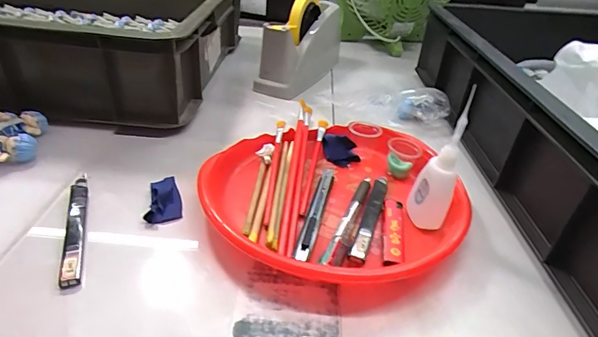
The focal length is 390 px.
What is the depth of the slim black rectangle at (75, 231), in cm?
35.3
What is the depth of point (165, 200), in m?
0.383
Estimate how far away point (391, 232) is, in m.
0.356
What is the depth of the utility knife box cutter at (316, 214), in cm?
38.1
